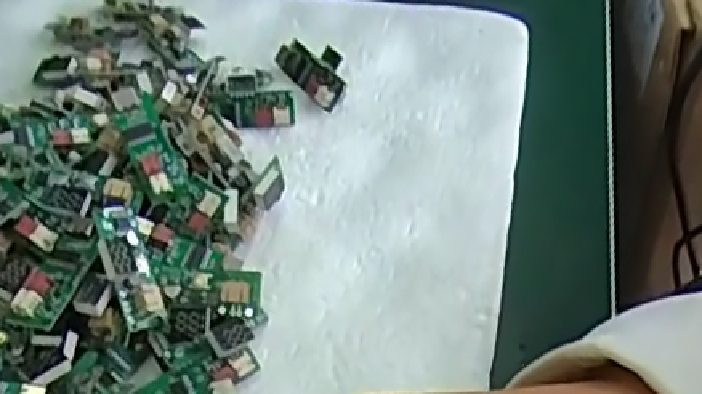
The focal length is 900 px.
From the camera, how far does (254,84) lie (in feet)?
1.159

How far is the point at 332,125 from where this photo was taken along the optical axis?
356 mm

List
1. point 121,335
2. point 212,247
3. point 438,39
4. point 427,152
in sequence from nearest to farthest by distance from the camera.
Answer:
1. point 121,335
2. point 212,247
3. point 427,152
4. point 438,39

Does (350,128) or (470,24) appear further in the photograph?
(470,24)

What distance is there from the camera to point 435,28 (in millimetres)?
400

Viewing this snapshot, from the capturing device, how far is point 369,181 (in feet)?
1.107

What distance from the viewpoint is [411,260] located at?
0.312 metres

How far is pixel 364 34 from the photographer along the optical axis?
0.395 meters

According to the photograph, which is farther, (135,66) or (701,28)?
(701,28)

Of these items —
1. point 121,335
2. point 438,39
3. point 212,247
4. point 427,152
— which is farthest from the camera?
point 438,39

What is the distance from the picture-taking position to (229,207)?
0.959ft

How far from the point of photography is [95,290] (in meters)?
0.268

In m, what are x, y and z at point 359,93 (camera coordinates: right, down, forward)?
(0.004, -0.042, 0.368)

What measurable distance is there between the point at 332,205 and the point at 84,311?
0.336 ft

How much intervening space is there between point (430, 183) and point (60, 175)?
13.3cm

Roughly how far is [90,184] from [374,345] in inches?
4.21

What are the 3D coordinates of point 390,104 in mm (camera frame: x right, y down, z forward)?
(16, -37, 365)

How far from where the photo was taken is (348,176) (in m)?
0.339

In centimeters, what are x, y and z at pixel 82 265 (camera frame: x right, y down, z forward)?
(-8.0, 2.0, 26.6)

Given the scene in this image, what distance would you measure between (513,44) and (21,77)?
211 mm

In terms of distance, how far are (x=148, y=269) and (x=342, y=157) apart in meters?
0.098

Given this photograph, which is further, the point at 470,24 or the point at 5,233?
the point at 470,24

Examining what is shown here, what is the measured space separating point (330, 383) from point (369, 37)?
173 mm
